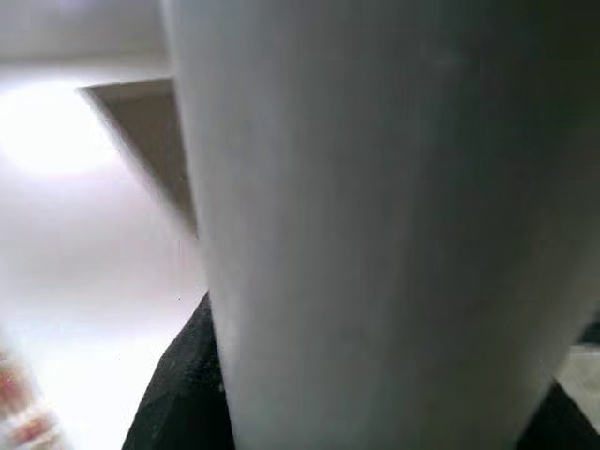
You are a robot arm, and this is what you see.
Which is nearer to us in this shot, the surface at <380, 404> or the surface at <470, 191>?
The surface at <470, 191>.

Figure out whether the surface at <422, 167> or the surface at <179, 400> is nearer the camera.
The surface at <422, 167>.

What depth would a depth sensor at the camera report for the surface at <563, 305>?
4.3 centimetres.

Please determine how far apart the surface at <179, 400> and the surface at <470, 191> are.
5.1 centimetres.

Would you say the surface at <577, 188> sits under 8 centimetres away from the camera?
Yes.

Give the depth of the surface at <533, 120> relative to the camera.
3.1 centimetres.

